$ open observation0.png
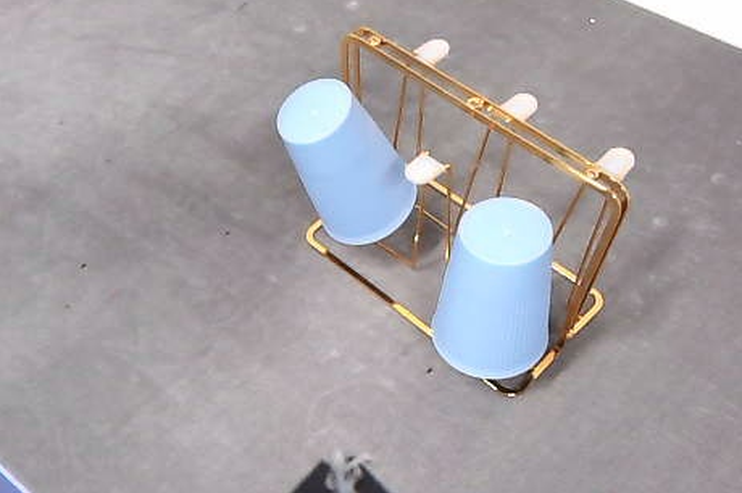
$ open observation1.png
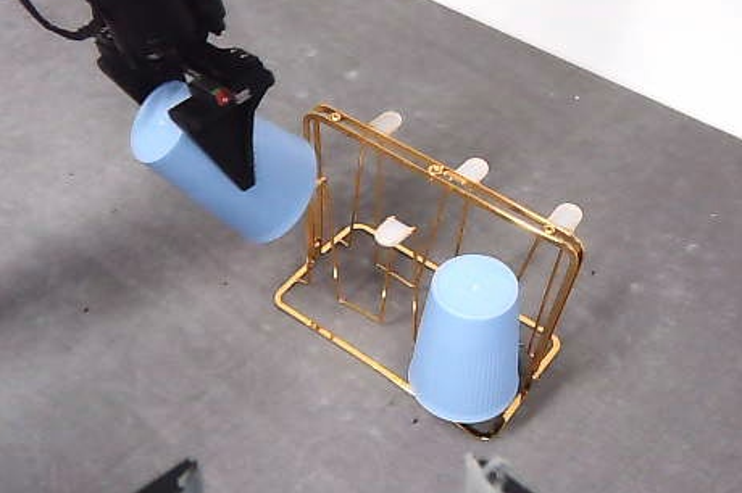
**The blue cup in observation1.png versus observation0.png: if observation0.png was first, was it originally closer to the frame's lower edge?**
no

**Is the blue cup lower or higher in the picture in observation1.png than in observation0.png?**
lower

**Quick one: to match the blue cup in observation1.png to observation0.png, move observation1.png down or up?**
up

